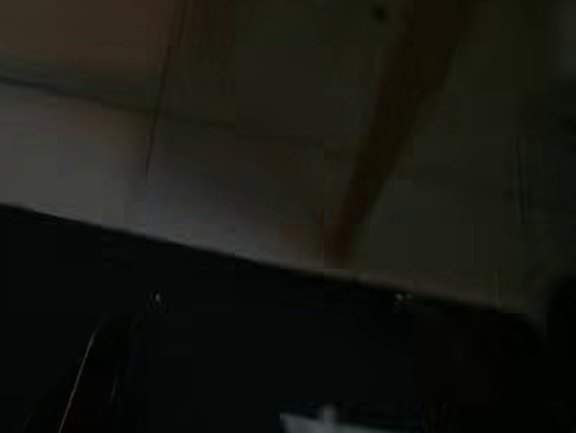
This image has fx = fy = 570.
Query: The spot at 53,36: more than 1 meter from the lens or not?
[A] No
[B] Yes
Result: [A] No
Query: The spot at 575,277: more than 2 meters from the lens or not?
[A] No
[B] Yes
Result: [A] No
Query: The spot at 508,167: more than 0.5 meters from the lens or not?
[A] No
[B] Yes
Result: [B] Yes
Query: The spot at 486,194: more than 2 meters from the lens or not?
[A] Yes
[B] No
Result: [B] No
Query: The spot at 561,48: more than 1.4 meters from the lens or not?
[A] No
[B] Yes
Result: [A] No
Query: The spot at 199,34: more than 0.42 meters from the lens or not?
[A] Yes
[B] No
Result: [A] Yes
